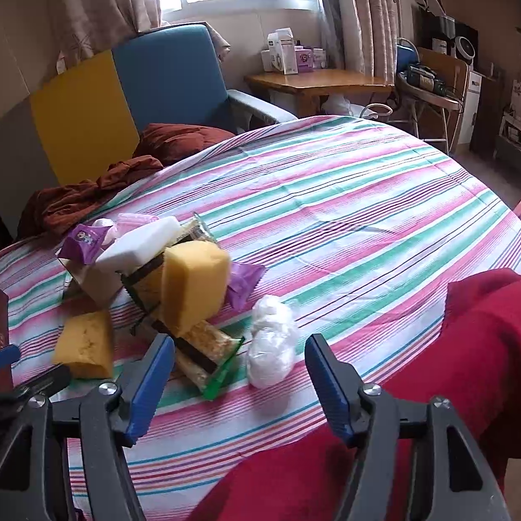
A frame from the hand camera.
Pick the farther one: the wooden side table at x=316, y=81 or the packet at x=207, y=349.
wooden side table
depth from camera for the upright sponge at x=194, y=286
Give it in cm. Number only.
20.2
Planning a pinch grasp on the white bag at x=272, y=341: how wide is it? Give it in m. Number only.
0.037
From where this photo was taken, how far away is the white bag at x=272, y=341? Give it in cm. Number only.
18.9
